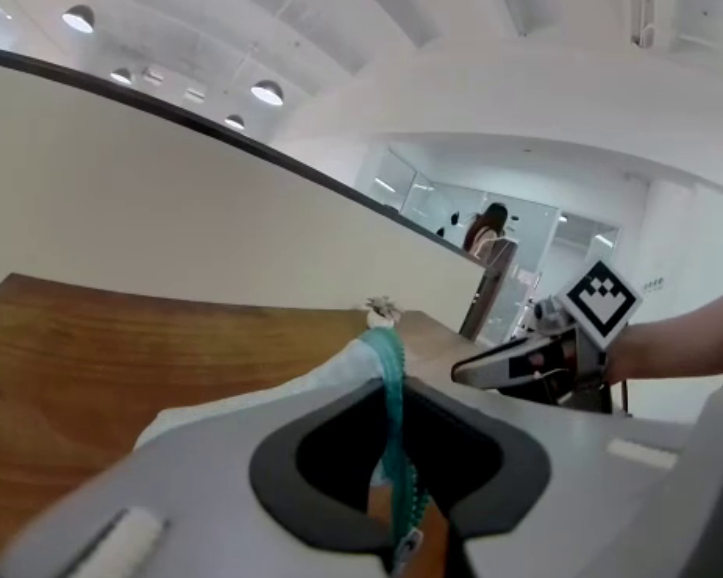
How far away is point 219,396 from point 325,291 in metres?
0.33

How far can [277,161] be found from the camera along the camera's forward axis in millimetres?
350

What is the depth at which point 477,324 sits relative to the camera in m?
1.67

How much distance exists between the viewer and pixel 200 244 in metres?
0.33

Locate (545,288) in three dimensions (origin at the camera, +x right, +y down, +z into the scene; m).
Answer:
(2.985, 0.049, 3.156)

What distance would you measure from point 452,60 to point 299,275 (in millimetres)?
3356

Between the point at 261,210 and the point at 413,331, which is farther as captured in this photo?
the point at 413,331

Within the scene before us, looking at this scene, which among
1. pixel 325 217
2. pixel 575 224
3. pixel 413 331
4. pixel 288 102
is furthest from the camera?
pixel 288 102

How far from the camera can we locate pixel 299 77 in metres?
3.42

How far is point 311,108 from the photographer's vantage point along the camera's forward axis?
411.7cm

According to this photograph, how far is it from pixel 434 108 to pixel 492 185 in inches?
70.17

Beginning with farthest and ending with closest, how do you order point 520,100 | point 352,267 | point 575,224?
1. point 575,224
2. point 520,100
3. point 352,267

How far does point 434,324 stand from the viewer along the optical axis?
2.471ft

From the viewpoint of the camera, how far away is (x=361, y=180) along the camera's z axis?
3.46 metres

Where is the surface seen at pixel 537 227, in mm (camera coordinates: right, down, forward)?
(2644, -895, 2865)

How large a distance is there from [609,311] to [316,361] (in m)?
0.36

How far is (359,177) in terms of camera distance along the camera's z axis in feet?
11.22

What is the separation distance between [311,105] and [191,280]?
5.46 meters

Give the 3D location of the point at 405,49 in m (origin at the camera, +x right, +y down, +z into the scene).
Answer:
(0.542, -3.585, 2.447)

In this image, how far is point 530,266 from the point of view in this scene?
2.92m

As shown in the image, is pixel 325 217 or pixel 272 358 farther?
pixel 325 217

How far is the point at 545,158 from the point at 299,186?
12.848 ft

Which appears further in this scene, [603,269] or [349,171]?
[349,171]
